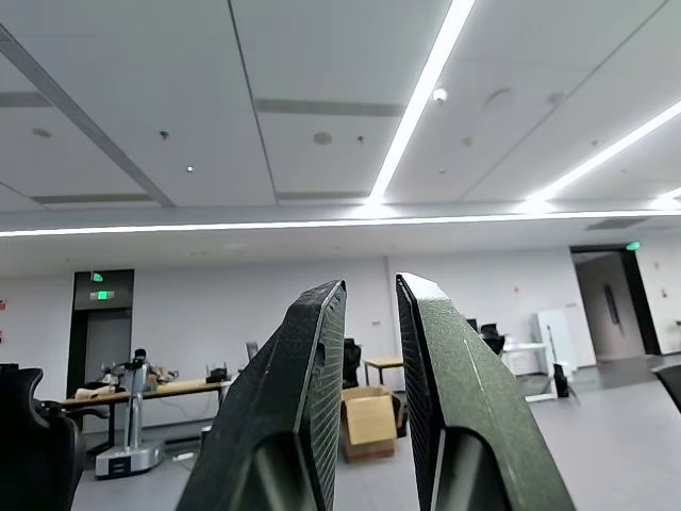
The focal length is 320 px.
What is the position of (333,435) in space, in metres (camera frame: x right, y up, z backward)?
(-0.005, -0.038, -0.076)

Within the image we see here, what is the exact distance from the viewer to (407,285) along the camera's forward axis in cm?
8.3

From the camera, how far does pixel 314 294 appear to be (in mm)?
85

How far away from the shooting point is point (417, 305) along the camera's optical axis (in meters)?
0.075

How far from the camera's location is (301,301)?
79mm

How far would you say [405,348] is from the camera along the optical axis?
3.07 inches

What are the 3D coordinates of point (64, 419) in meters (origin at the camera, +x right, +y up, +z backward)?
(-0.754, -0.383, -0.835)

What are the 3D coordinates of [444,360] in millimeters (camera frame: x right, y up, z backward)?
(17, -17, -62)

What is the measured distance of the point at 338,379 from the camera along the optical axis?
0.283 ft

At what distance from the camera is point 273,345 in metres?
0.066

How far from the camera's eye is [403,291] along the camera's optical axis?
8.4 centimetres

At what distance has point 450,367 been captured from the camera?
0.060 metres
